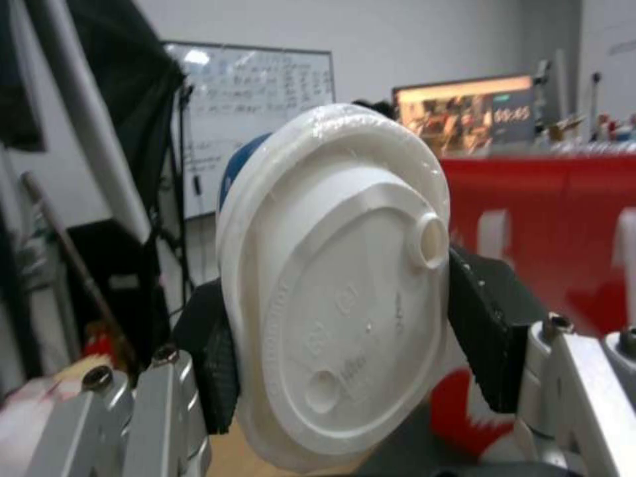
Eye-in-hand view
1. Is it the spot at column 73, row 154 or the spot at column 529, row 113 that's farther from the camera? Tell me briefly.
The spot at column 73, row 154, by depth.
2. What's the distance between the spot at column 261, row 24 and the spot at column 291, row 45? Tell me briefly.
roughly 1.0 ft
3. Say the depth of the spot at column 391, row 50. Tell me briefly.
That's 11.5 ft.
